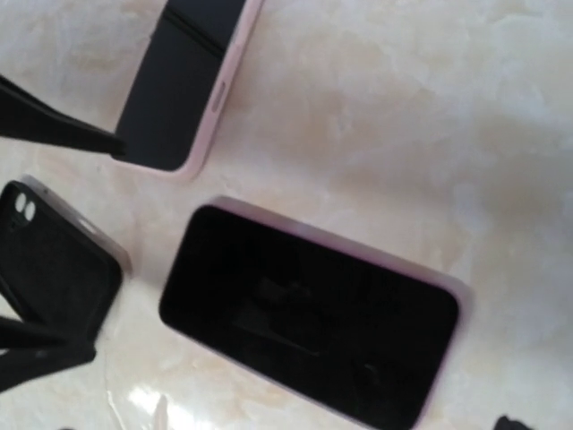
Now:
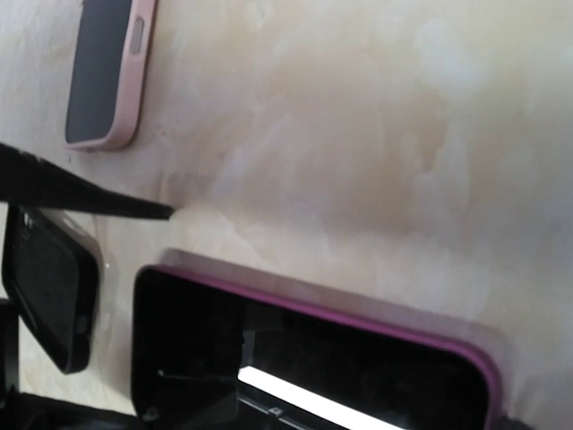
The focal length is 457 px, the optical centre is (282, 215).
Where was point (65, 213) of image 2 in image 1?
[84, 216]
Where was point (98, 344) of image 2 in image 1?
[108, 340]
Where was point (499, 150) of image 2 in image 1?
[490, 271]
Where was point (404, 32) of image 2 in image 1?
[447, 184]
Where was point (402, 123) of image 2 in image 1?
[435, 240]
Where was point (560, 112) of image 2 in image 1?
[527, 260]
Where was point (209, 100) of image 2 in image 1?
[281, 175]
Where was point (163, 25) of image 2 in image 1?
[239, 94]
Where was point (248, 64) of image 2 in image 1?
[323, 160]
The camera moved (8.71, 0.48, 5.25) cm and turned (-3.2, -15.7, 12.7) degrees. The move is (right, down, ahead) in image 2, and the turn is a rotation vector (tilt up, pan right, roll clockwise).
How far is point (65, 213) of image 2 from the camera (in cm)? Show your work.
Match in image 1: (84, 216)
Lens distortion: too large to triangulate
Depth by eye ≈ 27.0 cm
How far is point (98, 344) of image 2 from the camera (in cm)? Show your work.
Match in image 1: (108, 340)
Lens distortion: too large to triangulate
Depth by eye ≈ 23.3 cm
